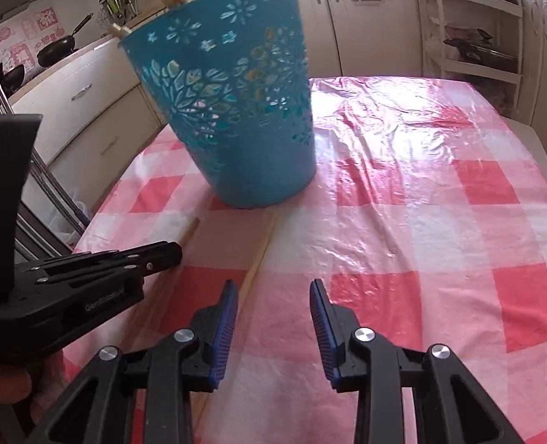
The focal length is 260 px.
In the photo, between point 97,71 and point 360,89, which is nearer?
point 360,89

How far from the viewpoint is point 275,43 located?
11.7 cm

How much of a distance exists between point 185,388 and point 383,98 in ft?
1.129

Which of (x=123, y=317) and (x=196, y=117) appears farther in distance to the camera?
(x=123, y=317)

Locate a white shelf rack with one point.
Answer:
(477, 51)

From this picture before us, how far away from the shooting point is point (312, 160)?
0.205 m

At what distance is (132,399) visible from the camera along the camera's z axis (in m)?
0.060

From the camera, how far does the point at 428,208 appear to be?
0.161m

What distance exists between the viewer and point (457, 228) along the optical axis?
0.143m

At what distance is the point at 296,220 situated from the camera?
0.188 metres

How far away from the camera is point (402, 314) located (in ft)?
0.396

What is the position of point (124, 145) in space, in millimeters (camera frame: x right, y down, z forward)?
(-814, -422, 1190)

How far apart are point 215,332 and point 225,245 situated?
0.356 feet

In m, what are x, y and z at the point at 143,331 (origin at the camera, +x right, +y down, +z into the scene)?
(-0.093, 0.077, 0.153)

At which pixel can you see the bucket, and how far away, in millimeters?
(232,113), 138 millimeters

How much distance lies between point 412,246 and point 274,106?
0.124 meters

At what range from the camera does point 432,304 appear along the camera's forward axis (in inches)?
4.65

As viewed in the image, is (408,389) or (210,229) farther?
(210,229)

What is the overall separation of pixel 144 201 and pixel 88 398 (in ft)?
0.788
